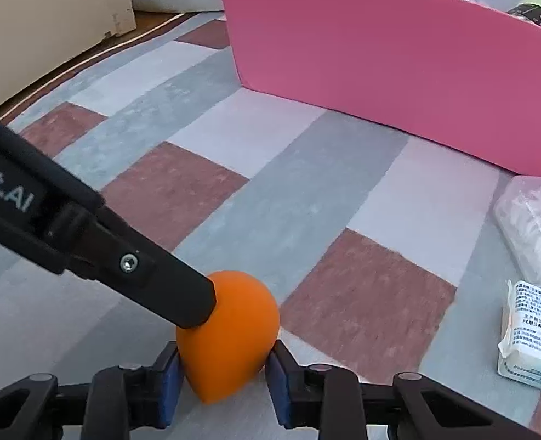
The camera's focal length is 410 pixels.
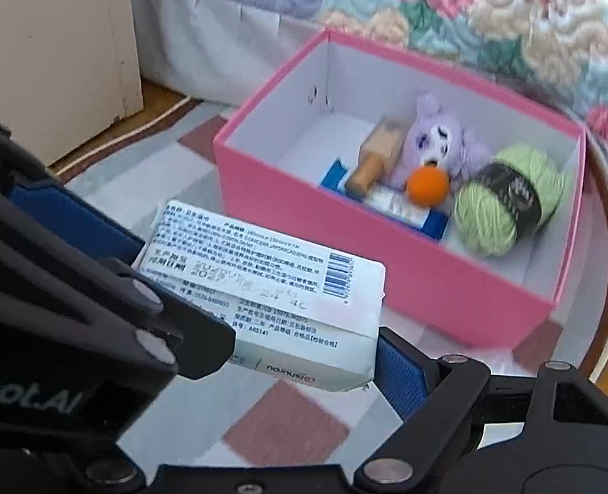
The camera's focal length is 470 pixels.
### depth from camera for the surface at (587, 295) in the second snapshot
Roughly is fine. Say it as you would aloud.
Forty centimetres.

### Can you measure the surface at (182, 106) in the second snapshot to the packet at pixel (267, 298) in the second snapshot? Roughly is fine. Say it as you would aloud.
Forty-seven centimetres.

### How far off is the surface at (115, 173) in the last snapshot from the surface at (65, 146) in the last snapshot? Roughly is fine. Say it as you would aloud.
Seven centimetres.

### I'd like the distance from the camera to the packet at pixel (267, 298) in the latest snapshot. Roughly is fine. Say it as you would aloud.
Thirteen centimetres.

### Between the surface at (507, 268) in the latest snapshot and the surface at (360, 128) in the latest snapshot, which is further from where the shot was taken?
The surface at (360, 128) in the latest snapshot.

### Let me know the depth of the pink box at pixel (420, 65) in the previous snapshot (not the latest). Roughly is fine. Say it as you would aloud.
Twenty-three centimetres.

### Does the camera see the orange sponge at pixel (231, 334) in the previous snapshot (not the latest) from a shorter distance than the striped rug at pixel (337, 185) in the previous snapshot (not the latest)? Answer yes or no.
Yes.

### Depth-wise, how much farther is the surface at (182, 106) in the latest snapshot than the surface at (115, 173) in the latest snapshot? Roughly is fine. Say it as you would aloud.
Nine centimetres.

